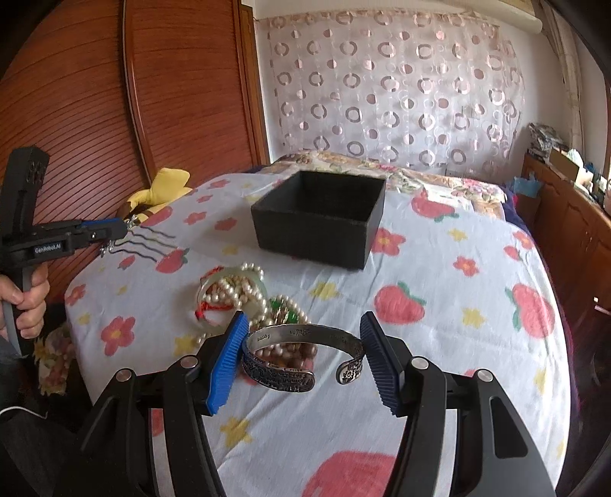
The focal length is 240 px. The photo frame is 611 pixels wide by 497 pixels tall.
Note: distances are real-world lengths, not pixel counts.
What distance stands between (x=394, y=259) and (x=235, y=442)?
9.08 inches

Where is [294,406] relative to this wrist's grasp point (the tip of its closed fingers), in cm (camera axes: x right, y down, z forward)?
(-0.8, 6.6, 1.0)

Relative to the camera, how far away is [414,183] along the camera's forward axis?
1.051 meters

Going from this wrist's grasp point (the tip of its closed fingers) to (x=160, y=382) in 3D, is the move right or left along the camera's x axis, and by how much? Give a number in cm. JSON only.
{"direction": "left", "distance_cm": 5.4}

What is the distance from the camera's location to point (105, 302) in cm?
22.5

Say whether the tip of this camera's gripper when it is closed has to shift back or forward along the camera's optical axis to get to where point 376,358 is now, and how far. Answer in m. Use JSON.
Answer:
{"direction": "back", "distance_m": 0.041}

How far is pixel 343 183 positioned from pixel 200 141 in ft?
3.115

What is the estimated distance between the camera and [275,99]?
190.2cm

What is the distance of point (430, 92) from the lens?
132.4cm

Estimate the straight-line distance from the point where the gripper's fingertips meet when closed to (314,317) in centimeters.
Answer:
7.2

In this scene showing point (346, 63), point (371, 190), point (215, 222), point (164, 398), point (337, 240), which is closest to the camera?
point (164, 398)

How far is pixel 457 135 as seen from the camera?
4.718 feet

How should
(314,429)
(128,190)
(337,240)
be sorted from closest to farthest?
1. (314,429)
2. (337,240)
3. (128,190)

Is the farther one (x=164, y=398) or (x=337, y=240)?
(x=337, y=240)

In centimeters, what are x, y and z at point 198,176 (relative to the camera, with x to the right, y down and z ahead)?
(-50.6, -38.9, 99.1)

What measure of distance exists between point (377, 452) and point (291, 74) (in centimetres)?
240.3

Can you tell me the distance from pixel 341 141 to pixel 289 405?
217.8 centimetres

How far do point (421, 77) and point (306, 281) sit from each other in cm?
201.7

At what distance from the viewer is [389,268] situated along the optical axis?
23.7cm

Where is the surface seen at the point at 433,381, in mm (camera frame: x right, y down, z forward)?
(43, 41, 62)

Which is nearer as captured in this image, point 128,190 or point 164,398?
point 164,398

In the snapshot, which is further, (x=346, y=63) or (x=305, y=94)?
(x=305, y=94)

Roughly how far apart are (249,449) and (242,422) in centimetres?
2.1

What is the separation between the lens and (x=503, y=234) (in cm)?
26.7

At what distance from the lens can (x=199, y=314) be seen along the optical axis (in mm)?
203

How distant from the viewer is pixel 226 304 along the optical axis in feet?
0.689

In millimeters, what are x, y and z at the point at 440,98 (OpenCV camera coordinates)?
(1084, -1274, 1321)
